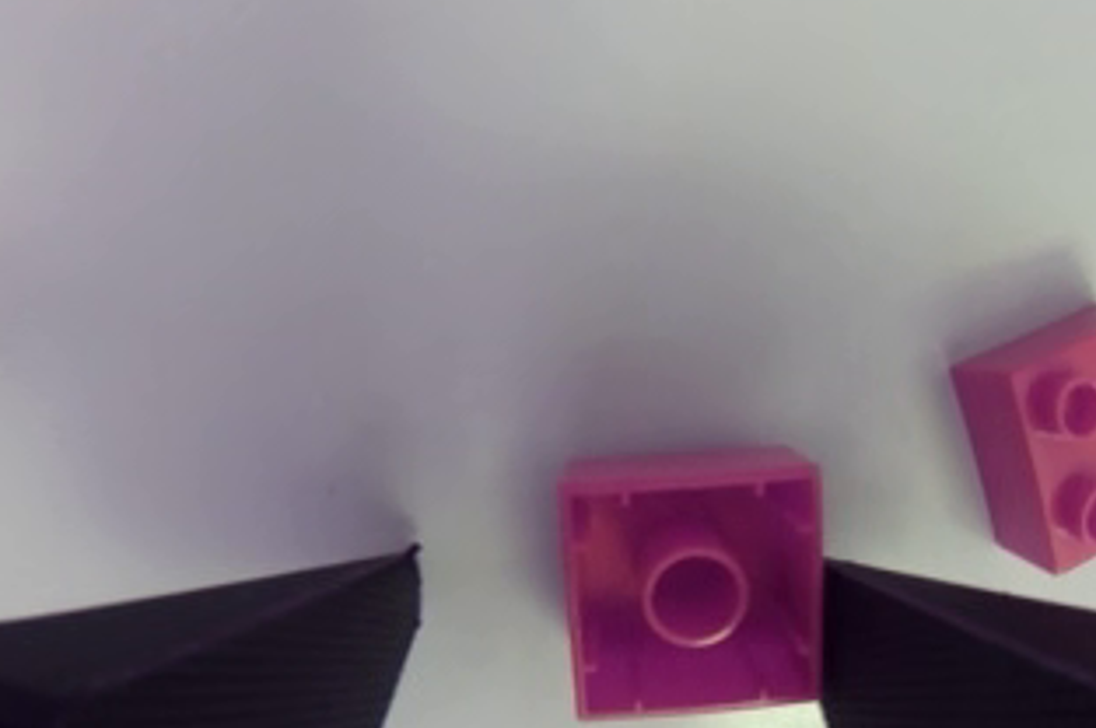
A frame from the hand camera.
Determine whether the pink brick at pixel [691, 526] is wider than 5 cm. Return a boolean. Answer: False
Estimate the camera's range to the pink brick at pixel [691, 526]. Answer: 10.3 cm.
